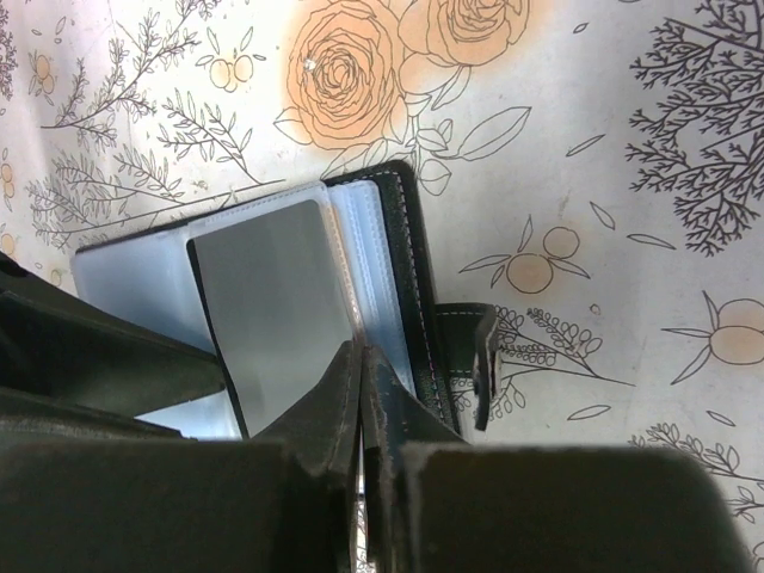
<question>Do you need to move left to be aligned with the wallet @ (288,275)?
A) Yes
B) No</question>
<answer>A</answer>
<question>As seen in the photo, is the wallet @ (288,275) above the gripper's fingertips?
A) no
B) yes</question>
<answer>B</answer>
